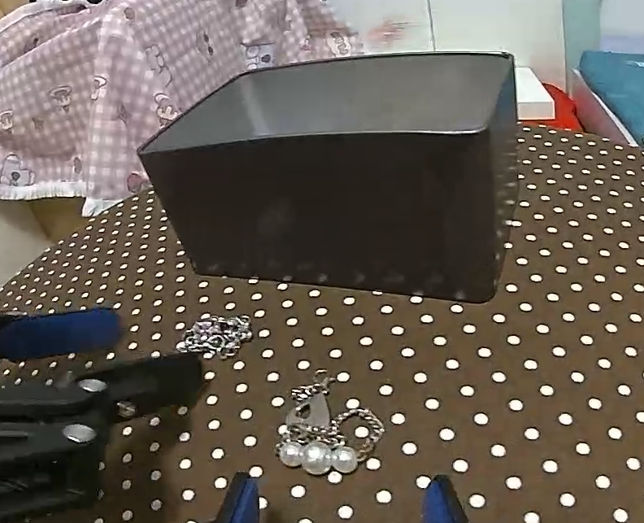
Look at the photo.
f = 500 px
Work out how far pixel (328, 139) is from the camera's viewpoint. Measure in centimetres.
16.2 cm

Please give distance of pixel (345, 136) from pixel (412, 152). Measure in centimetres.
2.2 cm

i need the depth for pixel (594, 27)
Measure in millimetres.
1147 mm

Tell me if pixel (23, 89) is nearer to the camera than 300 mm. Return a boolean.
false

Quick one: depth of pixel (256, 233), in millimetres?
204 mm

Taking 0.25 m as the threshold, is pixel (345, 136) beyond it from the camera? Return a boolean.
false

